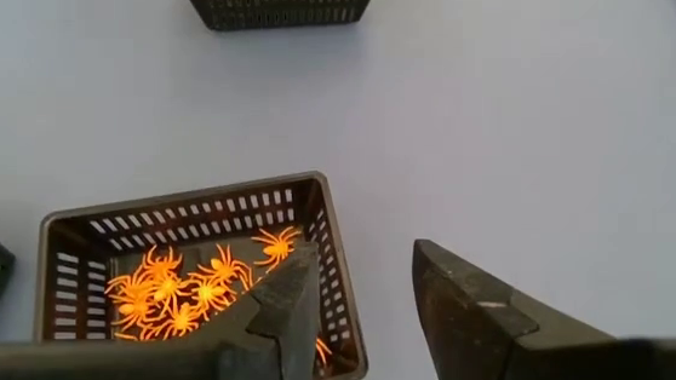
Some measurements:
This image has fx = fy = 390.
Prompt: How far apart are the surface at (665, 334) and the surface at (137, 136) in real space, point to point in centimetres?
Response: roughly 38.8 cm

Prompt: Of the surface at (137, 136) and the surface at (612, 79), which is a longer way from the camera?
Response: the surface at (612, 79)

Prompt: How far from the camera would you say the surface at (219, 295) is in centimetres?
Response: roughly 23.6 cm

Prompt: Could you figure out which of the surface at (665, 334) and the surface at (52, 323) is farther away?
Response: the surface at (665, 334)

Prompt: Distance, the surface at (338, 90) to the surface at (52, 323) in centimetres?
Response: roughly 23.8 cm

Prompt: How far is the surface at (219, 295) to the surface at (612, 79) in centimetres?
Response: roughly 36.1 cm

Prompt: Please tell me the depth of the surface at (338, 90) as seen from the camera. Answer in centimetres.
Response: roughly 31.2 cm

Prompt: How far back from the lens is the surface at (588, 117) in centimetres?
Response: roughly 32.4 cm

